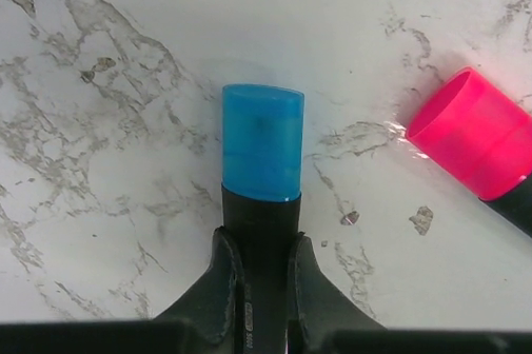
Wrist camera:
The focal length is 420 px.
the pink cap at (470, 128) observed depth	113 mm.
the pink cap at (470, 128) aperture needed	34 mm.
